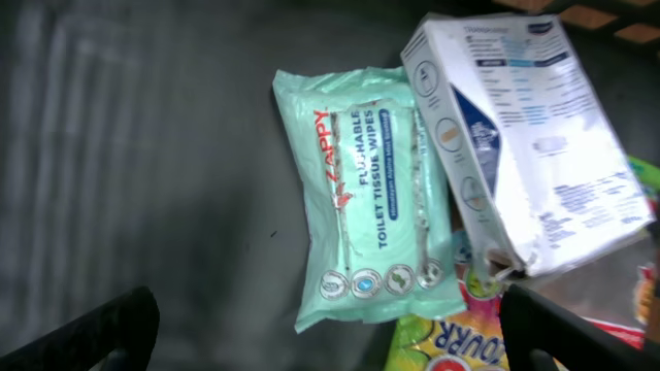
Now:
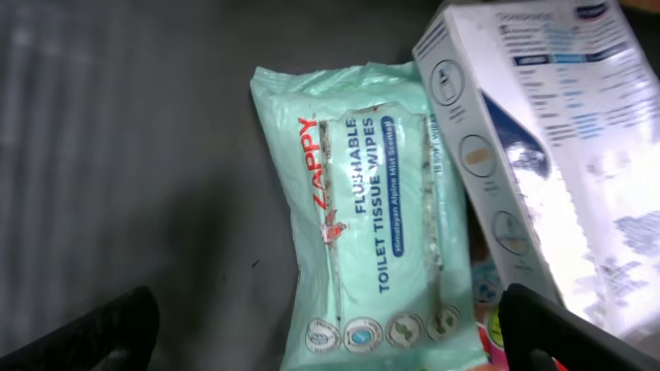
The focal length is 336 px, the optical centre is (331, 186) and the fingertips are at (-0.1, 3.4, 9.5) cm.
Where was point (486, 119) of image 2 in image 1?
[454, 105]
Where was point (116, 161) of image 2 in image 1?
[159, 149]
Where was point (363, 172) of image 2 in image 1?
[365, 152]
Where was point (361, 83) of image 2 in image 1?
[362, 84]
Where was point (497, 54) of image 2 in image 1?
[464, 57]
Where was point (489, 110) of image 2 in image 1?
[457, 99]
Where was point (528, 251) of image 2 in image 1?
[486, 207]
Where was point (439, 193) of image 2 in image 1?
[425, 170]
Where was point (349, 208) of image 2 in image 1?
[354, 180]
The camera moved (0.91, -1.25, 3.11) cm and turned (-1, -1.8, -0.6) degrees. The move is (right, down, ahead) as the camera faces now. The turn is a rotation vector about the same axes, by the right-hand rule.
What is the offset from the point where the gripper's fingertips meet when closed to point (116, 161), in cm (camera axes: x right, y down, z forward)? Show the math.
In image 1: (159, 149)
Lens distortion: small
Corrected for the turn = (159, 149) rotated by (1, 1.8, 0.6) degrees = (172, 142)
Parallax in x = 172 - 116 = 56 px
Pixels from centre = 172 - 331 = -159 px
Depth = (focal length * move right - pixels from centre * move ahead) / parallax = (336 * 0.91 - (-159) * 3.11) / 56 = (305.76 - (-494.49)) / 56 = 800.25 / 56 = 14.3 cm
Right of the camera ~ -9.3 cm
Down from the camera ~ -1.1 cm
Offset = (right, down, depth) - fingertips = (-9.3, -1.1, 14.3) - (-0.1, 3.4, 9.5) = (-9.2, -4.5, 4.8) cm
Would the fingertips close on that exact spot? no
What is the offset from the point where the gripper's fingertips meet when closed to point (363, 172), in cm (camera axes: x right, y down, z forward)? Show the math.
In image 1: (365, 152)
Lens distortion: small
Corrected for the turn = (365, 152) rotated by (1, 1.8, 0.6) degrees = (376, 146)
Parallax in y = 146 - 172 = -26 px
Pixels from centre = 146 - 186 = -40 px
Depth = (focal length * move down - pixels from centre * move ahead) / parallax = (336 * (-1.25) - (-40) * 3.11) / (-26) = (-420 - (-124.4)) / (-26) = -295.6 / (-26) = 11.4 cm
Right of the camera = (x - centre x) * depth / focal length = (363 - 331) * 11.4 / 336 = 1.1 cm
Down from the camera = (y - centre y) * depth / focal length = (172 - 186) * 11.4 / 336 = -0.5 cm
Offset = (right, down, depth) - fingertips = (1.1, -0.5, 11.4) - (-0.1, 3.4, 9.5) = (1.2, -3.9, 1.9) cm
Would the fingertips close on that exact spot? no
